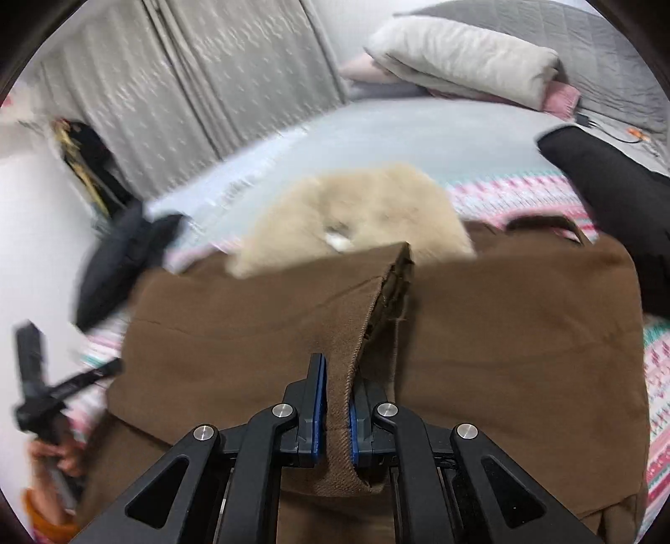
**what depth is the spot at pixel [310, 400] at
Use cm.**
8.4

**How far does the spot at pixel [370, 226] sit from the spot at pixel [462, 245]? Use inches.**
3.5

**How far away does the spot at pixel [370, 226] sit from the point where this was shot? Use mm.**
242

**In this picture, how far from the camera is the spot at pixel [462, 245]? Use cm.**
19.2

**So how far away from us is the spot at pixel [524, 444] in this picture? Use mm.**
97

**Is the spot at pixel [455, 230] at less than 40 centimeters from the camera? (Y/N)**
Y

